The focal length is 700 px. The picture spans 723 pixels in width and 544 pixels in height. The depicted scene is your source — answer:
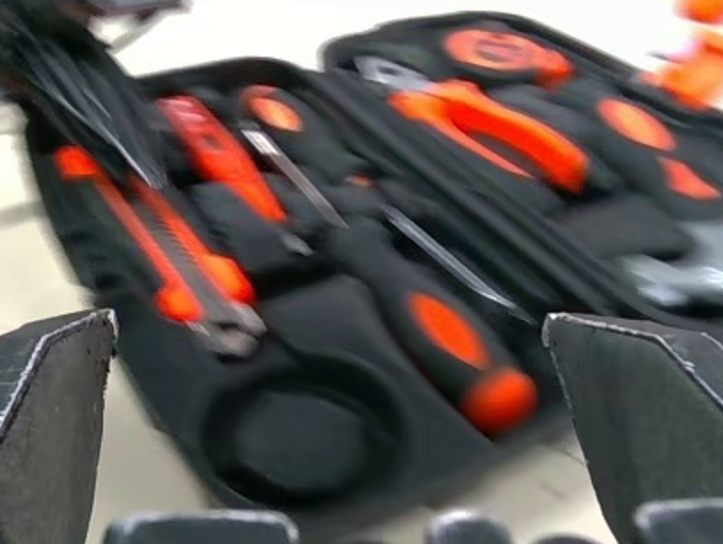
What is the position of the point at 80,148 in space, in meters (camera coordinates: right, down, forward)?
(-0.109, -0.049, 0.267)

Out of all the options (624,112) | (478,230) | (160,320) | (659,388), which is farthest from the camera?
(624,112)

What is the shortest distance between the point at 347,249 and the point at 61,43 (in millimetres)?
134

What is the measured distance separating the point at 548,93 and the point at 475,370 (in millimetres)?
196

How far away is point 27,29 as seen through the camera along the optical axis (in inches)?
9.70

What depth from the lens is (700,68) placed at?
368 millimetres

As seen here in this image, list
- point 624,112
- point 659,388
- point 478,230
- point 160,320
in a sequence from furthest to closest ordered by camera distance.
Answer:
point 624,112 > point 478,230 > point 160,320 > point 659,388

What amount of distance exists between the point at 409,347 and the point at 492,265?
5.3 cm

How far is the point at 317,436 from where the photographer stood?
0.191 meters

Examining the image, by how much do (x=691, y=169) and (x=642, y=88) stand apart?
0.069 metres

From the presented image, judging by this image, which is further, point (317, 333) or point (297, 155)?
point (297, 155)

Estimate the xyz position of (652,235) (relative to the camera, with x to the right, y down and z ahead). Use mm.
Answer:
(104, -13, 265)

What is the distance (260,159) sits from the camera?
0.299 meters

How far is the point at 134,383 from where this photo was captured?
19.5 cm

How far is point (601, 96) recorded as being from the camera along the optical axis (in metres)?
0.341

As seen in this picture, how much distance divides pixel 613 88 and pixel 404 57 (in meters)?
0.104

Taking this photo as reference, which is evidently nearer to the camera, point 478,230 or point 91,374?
point 91,374

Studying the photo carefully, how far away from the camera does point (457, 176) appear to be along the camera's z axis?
0.925ft

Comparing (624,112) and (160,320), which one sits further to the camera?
(624,112)

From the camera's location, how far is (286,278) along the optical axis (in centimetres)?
25.1

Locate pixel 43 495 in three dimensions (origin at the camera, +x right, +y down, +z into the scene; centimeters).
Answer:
(-3.2, 2.2, 6.6)

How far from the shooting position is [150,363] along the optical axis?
7.86 inches
